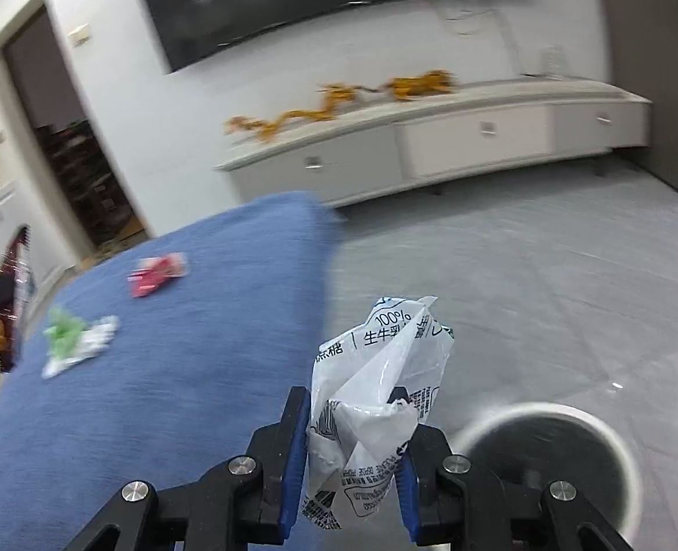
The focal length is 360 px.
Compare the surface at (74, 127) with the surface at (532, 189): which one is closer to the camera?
The surface at (532, 189) sits closer.
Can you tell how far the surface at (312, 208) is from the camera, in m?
I'd estimate 0.48 m.
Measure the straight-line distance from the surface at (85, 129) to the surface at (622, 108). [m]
Approximately 3.77 m.
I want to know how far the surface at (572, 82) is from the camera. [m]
Maybe 1.13 m.
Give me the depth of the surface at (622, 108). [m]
Estimated at 1.01 m.
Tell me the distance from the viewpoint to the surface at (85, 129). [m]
The camera is 2.42 m from the surface at (85, 129).
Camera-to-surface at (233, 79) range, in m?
The camera is 1.24 m from the surface at (233, 79).
